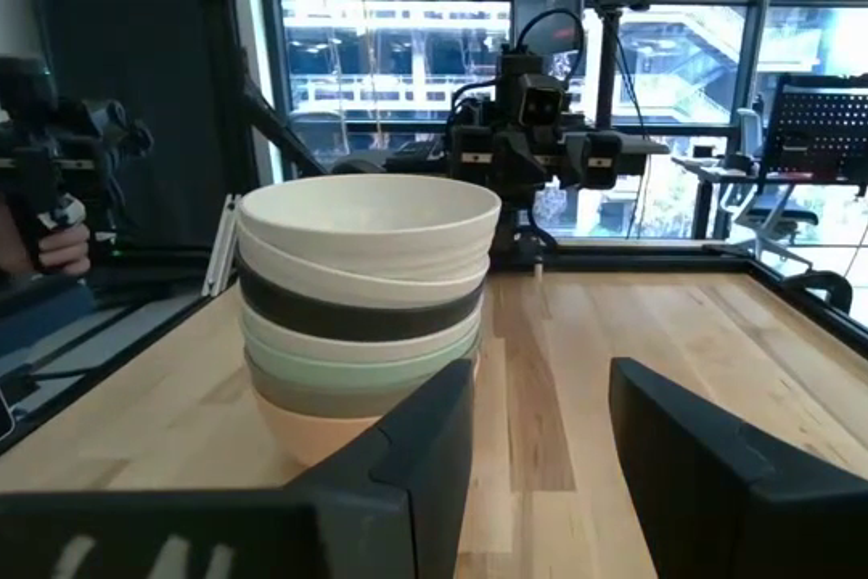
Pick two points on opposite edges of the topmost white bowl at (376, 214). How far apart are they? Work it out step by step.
Physical size ≈ 13.2 cm
Edge pixels: (239, 219), (494, 231)
Size in the image = √((494 − 239)² + (231 − 219)²) = 255 px
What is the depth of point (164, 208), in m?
2.836
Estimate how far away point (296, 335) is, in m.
0.276
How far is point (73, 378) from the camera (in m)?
0.458
